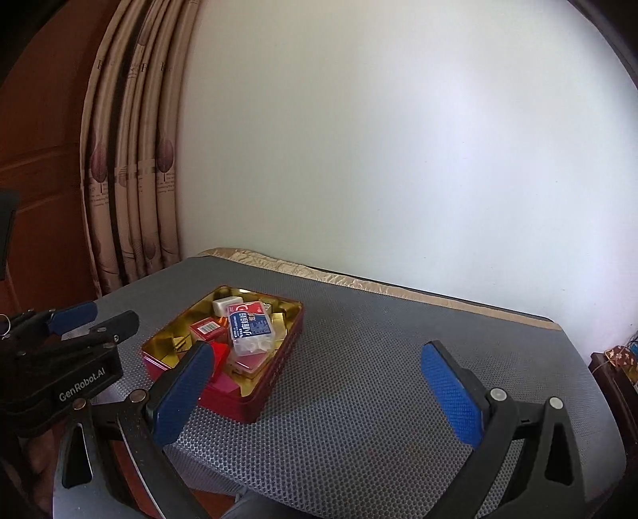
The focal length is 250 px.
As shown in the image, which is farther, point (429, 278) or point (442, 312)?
point (429, 278)

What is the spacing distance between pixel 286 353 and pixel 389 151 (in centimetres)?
51.7

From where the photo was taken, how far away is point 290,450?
213 mm

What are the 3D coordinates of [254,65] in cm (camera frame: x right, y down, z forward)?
(-20.4, -66.5, 57.4)

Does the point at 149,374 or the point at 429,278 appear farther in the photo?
the point at 429,278

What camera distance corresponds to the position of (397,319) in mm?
480

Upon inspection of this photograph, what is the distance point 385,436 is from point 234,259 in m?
0.63

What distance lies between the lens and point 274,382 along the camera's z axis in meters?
0.30

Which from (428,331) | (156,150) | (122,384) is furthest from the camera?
(156,150)

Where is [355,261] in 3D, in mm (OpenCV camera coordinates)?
(107, -24, 679)

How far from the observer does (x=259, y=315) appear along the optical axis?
0.35 metres

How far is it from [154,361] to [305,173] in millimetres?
580

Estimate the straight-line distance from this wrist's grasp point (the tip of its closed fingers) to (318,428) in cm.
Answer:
18.9

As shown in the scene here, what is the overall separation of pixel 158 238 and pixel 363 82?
0.91m

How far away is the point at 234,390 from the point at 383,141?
609 millimetres

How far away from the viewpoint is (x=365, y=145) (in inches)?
22.19

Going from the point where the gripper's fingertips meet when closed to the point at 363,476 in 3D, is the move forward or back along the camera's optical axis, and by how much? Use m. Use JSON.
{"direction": "forward", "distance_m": 0.056}

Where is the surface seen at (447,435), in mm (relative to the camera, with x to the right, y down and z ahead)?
(163, 206, 223)

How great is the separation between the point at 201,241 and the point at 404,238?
0.73 m

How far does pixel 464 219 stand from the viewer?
53.2cm

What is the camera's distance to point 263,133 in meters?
0.65

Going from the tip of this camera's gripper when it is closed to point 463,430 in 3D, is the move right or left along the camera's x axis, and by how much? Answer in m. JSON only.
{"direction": "right", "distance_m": 0.050}

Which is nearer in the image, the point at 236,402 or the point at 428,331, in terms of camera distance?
the point at 236,402

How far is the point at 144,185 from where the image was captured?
71.5 centimetres

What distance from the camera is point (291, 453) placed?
0.21m

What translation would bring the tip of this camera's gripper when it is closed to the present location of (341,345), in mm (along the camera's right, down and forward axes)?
(39, 89, 267)

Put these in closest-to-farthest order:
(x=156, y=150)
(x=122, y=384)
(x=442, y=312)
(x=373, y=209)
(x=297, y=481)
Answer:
1. (x=297, y=481)
2. (x=122, y=384)
3. (x=442, y=312)
4. (x=373, y=209)
5. (x=156, y=150)
